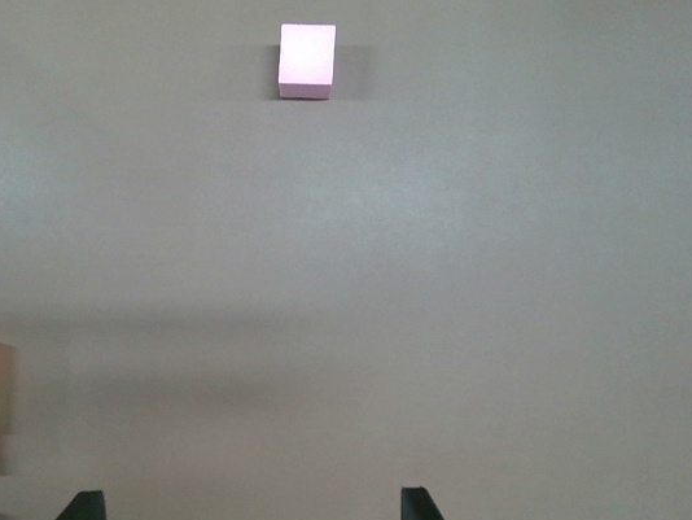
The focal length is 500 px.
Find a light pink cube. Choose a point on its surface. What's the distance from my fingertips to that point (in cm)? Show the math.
Where the fingertips would meet: pixel (255, 496), depth ≈ 16.4 cm
Light pink cube: pixel (306, 44), depth ≈ 53.6 cm
Ahead = object depth − fingertip depth = 53.6 − 16.4 = 37.2 cm
Right of the fingertips ≈ 3.0 cm
Down from the fingertips ≈ -34.9 cm
Distance = √(ahead² + right² + down²) = √(37.2² + 3.0² + (-34.9)²) = 51.1 cm
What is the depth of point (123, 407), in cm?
67.4
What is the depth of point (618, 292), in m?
0.621
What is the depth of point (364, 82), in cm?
59.9
